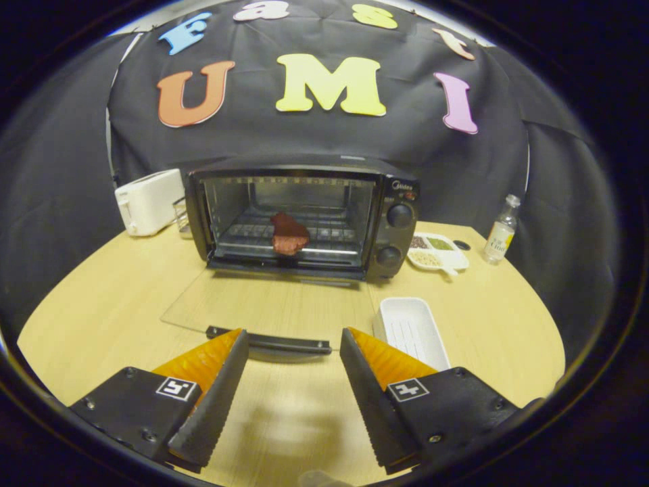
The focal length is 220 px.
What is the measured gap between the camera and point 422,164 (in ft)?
2.126

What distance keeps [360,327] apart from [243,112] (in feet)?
2.439

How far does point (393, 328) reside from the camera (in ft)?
0.842

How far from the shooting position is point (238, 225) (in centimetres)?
41.1

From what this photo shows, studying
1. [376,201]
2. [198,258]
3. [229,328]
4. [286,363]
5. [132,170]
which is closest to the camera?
[286,363]

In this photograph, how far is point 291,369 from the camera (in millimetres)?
198

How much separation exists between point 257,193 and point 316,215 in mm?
166

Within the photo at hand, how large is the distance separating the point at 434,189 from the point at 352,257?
1.789 ft

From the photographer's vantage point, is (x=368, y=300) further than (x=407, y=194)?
Yes

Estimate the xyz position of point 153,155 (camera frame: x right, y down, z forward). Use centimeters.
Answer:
(-60.8, -37.9, 54.5)

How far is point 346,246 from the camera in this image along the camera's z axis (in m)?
0.379

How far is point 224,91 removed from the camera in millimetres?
493

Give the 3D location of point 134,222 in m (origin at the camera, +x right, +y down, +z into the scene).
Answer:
(-0.493, -0.066, 0.404)

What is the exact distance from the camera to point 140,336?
185mm

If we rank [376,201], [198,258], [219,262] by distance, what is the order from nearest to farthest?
1. [376,201]
2. [219,262]
3. [198,258]

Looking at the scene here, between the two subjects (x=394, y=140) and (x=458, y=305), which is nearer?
(x=458, y=305)

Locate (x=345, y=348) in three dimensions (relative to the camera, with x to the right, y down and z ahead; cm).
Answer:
(1.6, 8.0, 13.1)

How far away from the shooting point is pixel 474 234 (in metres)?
0.592

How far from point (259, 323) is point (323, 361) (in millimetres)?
103

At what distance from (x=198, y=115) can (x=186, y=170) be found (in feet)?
0.771

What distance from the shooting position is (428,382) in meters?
0.067

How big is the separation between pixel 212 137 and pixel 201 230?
1.612ft
